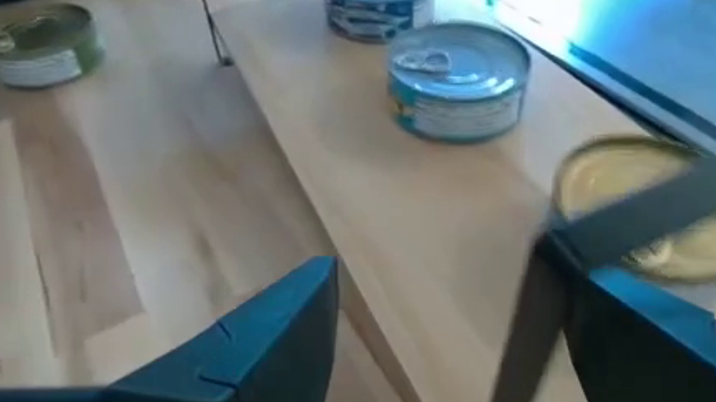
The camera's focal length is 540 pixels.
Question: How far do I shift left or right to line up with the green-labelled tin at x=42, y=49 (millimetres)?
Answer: The horizontal offset in the image from the tool tip to the green-labelled tin at x=42, y=49 is 297 mm to the left.

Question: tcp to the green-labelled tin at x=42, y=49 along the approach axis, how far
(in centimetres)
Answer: Along the gripper's pointing direction, the green-labelled tin at x=42, y=49 lies ahead of the fingertips by 33.4 cm.

